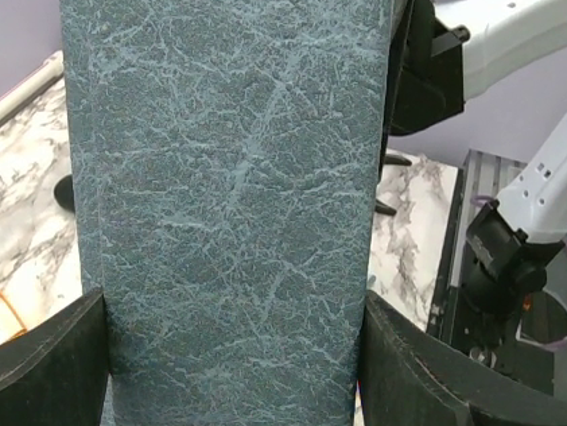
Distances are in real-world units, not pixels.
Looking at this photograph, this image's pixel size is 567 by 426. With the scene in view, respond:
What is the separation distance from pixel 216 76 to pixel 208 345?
65mm

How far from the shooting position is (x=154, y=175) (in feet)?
0.389

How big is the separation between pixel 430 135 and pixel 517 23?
54.8 cm

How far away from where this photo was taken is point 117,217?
123 mm

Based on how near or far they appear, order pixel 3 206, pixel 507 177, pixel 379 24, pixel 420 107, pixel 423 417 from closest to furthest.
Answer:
1. pixel 423 417
2. pixel 379 24
3. pixel 420 107
4. pixel 3 206
5. pixel 507 177

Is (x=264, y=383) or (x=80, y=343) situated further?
(x=264, y=383)

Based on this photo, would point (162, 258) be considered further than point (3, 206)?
No

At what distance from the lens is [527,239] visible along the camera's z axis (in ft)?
1.766

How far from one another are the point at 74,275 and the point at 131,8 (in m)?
0.586

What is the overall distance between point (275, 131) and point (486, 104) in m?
0.786

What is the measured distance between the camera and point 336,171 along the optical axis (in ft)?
0.372

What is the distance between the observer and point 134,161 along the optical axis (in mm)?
118

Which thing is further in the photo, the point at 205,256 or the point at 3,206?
the point at 3,206

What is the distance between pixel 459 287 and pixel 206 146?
611 mm

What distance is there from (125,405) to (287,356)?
49 millimetres

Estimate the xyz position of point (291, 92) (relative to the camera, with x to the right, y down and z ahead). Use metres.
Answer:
(0.002, -0.025, 0.109)

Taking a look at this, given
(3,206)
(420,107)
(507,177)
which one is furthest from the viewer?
(507,177)

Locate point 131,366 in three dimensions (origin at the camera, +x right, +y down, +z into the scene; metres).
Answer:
(-0.040, 0.040, 0.136)

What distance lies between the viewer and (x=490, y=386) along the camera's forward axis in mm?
80

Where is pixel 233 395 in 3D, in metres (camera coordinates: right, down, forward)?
(-0.013, 0.047, 0.135)

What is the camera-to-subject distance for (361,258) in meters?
0.119

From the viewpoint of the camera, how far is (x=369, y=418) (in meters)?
0.120

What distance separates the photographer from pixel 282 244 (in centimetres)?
11.9
